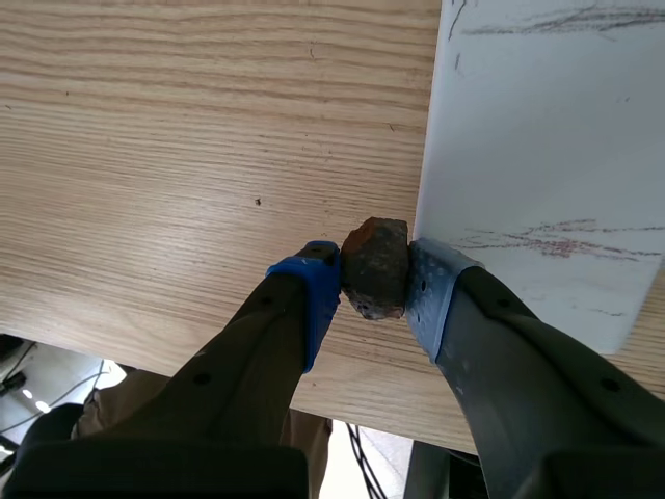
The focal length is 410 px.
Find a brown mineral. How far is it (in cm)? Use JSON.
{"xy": [376, 259], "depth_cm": 12.4}
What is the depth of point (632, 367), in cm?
12.4
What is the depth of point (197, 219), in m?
0.15
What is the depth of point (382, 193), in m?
0.12
